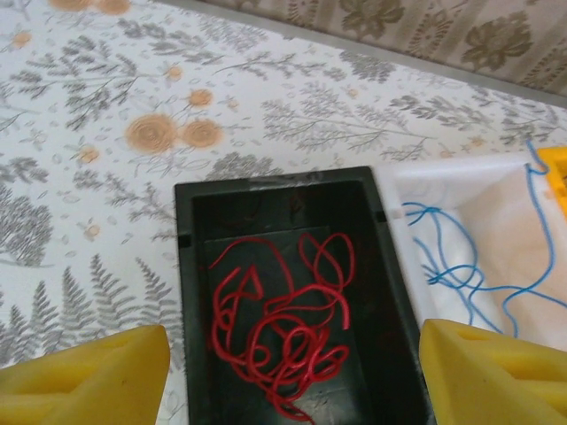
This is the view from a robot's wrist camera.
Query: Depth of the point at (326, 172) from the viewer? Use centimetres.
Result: The point at (326, 172) sits about 21.0cm away.
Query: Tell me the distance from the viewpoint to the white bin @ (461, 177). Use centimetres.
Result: That's 23.3cm.
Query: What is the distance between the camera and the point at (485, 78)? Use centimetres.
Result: About 39.2cm from the camera.
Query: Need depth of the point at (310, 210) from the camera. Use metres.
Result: 0.240m.
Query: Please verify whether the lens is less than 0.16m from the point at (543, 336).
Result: No.
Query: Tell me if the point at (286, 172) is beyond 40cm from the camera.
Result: No.
